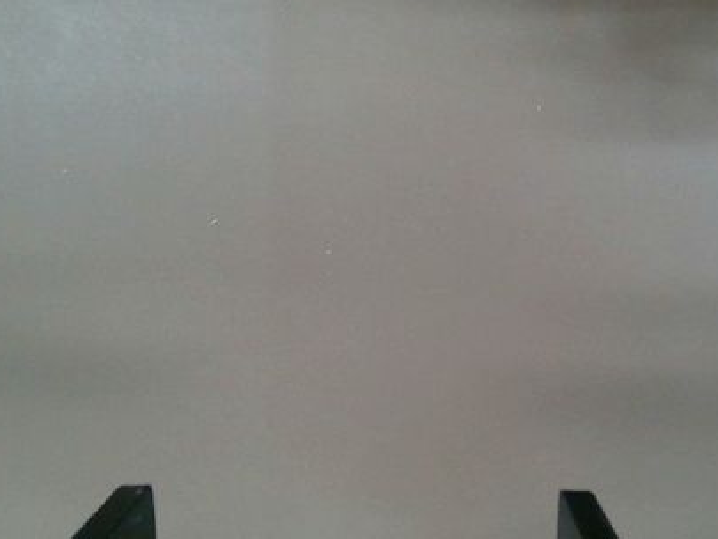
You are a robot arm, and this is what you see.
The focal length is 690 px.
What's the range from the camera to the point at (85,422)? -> It's roughly 63.6 centimetres from the lens.
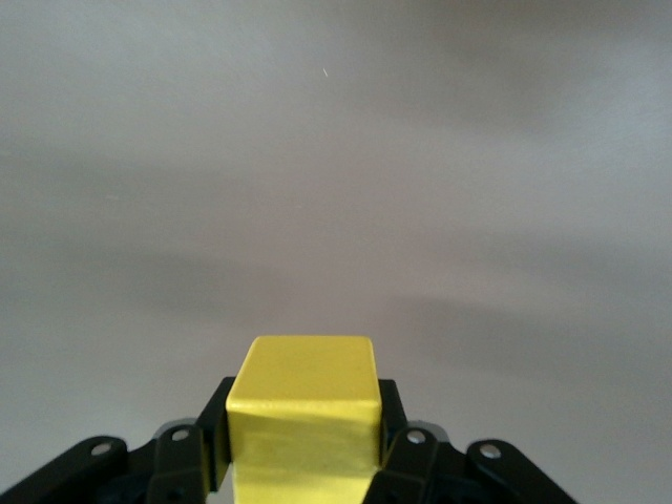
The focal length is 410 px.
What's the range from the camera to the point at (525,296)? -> It's roughly 35.6 centimetres from the lens.
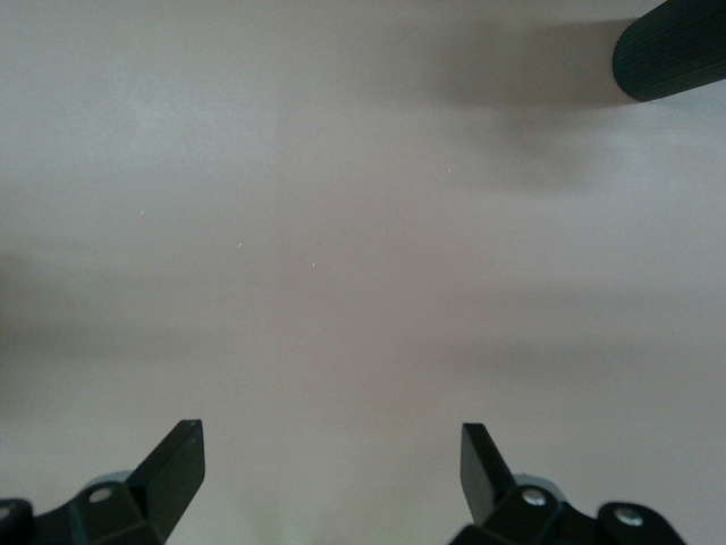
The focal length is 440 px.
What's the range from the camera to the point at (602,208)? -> It's roughly 56.1 centimetres from the lens.
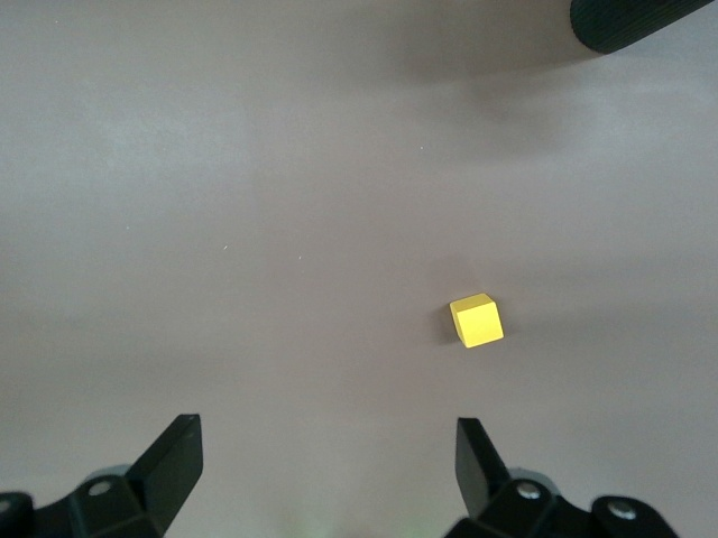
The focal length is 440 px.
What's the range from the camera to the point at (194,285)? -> It's roughly 58.6 centimetres from the lens.
